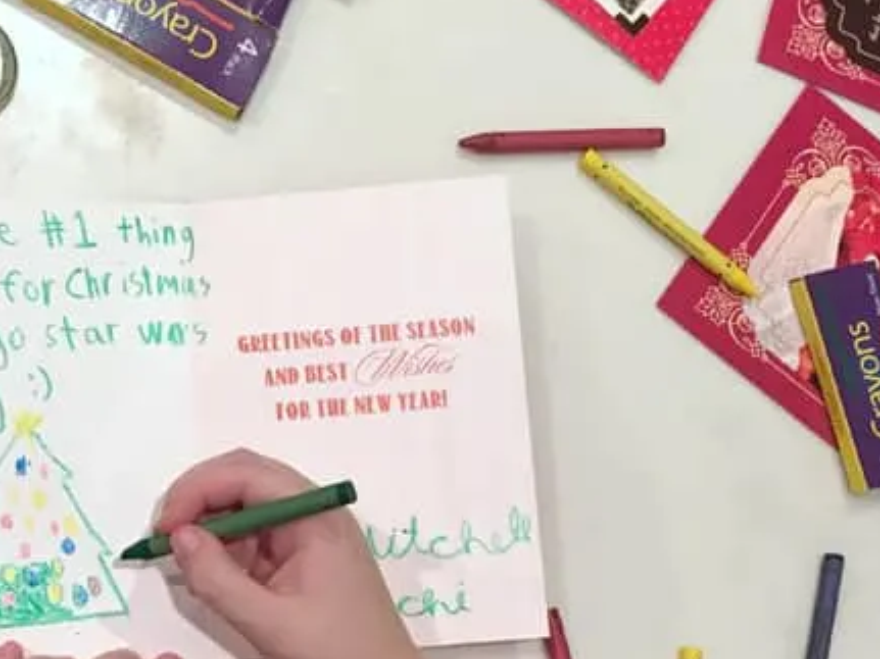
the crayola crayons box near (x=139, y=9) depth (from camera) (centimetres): 91.9
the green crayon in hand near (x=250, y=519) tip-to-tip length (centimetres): 8.8
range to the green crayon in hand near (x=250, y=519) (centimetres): 87.8
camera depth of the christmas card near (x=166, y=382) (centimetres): 91.0
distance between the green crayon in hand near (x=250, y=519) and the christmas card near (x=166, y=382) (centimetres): 6.9
